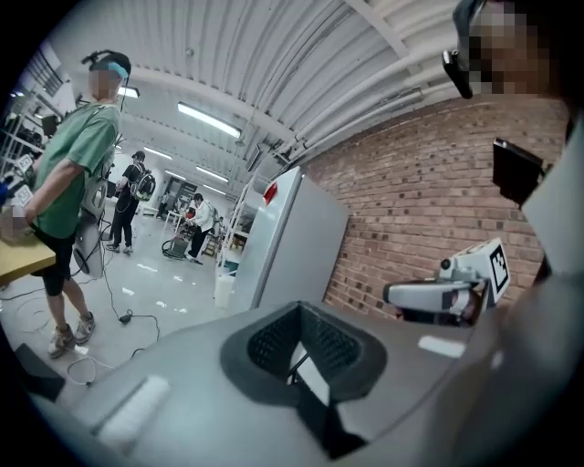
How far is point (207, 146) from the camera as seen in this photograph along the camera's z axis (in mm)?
2787

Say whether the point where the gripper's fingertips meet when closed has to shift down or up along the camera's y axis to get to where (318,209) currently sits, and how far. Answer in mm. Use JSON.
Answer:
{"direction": "up", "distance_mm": 205}

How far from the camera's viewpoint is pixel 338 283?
961 mm

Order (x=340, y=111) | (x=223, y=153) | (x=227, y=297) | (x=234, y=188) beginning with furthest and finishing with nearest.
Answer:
(x=234, y=188)
(x=223, y=153)
(x=227, y=297)
(x=340, y=111)

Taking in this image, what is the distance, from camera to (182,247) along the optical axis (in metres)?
2.341

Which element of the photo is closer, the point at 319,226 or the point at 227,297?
the point at 319,226

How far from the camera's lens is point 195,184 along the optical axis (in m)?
3.977

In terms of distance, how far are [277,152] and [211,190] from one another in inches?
125.44

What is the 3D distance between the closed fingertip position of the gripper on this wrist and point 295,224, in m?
0.669

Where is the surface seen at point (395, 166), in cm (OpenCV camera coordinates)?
(75.9, -50.4, 84.0)

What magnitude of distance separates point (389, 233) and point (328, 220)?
16.05 inches

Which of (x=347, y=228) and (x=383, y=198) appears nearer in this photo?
(x=383, y=198)

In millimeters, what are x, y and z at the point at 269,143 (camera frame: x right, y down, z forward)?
(-504, -1809, 2464)

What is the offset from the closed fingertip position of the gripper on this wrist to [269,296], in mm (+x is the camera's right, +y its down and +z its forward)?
(-149, 305, 615)

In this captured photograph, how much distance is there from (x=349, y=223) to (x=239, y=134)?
214.4 centimetres

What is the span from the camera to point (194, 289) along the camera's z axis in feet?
5.219

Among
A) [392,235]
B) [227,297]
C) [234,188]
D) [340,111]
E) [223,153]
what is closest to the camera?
[392,235]

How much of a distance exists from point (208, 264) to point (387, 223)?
3317mm

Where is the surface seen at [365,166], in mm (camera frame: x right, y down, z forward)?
(639, -605, 1093)

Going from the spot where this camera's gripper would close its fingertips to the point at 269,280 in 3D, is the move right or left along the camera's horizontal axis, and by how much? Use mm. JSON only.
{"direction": "left", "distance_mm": 144}

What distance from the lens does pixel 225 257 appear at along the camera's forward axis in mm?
1801

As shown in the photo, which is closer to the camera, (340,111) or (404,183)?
(404,183)

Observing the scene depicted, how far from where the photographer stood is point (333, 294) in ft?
3.158

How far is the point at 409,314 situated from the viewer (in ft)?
0.422

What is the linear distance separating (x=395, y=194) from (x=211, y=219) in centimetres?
307.5

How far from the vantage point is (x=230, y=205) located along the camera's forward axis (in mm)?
4544

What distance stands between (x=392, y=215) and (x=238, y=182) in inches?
166.06
